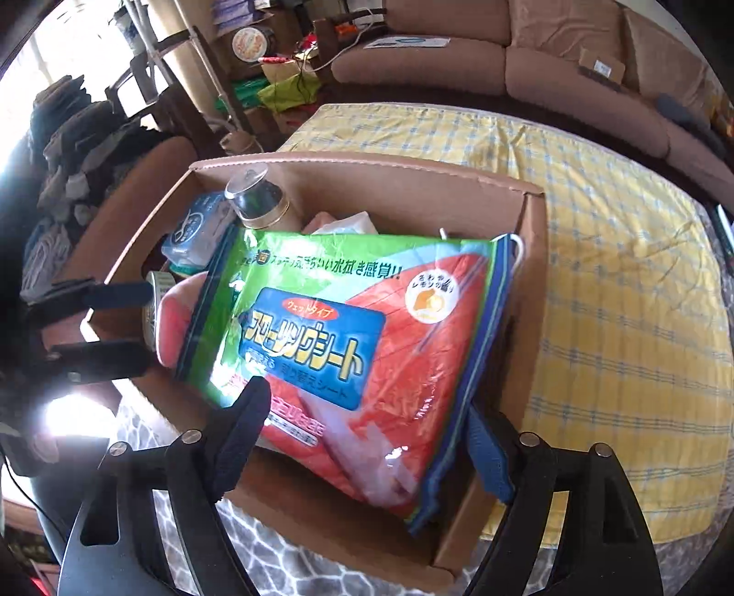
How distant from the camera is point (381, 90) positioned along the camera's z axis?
0.779 metres

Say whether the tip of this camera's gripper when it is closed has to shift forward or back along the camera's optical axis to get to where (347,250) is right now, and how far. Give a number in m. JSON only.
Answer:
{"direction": "forward", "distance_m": 0.026}

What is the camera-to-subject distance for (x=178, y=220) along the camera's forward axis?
10.42 inches

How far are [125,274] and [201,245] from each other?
10.0cm

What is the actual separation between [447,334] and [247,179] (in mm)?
190

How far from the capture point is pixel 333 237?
0.163 m

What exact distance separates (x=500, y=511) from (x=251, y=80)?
6.108ft

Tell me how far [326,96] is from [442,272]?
1.166 m

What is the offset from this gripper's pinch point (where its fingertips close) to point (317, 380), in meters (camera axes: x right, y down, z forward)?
(-0.023, 0.002, 0.009)

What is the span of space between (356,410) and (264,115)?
1521 mm

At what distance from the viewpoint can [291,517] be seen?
0.305ft

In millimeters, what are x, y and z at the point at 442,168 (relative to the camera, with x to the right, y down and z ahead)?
(56, -93, 172)

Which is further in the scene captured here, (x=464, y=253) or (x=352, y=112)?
(x=352, y=112)

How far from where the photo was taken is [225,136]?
916mm

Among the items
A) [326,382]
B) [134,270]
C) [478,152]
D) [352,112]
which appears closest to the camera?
[326,382]

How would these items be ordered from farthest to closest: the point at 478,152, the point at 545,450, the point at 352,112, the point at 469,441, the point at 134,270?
the point at 352,112 → the point at 478,152 → the point at 134,270 → the point at 469,441 → the point at 545,450

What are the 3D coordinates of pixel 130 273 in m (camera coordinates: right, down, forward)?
(-0.248, -0.033, 0.230)

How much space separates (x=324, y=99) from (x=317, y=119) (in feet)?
2.462

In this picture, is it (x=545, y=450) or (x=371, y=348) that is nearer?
(x=545, y=450)

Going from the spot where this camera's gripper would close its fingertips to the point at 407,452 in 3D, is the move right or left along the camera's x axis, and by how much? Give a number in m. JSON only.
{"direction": "right", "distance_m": 0.019}

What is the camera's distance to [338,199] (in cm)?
23.4

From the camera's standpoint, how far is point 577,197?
0.823ft

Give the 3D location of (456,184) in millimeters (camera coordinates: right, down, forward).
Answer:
(67, -83, 175)

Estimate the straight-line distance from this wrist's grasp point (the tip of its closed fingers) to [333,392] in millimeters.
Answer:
16

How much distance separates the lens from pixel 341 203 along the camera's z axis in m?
0.237

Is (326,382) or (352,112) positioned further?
(352,112)

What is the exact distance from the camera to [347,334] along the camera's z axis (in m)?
0.140
